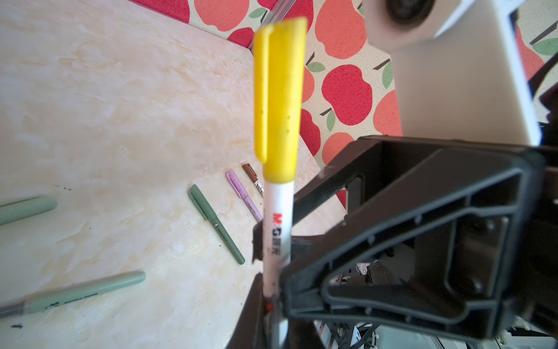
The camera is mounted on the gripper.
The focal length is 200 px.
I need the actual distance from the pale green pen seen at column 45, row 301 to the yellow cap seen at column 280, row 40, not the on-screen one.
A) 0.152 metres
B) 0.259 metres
B
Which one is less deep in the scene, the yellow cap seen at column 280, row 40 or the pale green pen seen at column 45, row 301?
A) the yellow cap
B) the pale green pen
A
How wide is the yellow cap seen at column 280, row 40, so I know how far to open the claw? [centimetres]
1.3 centimetres.
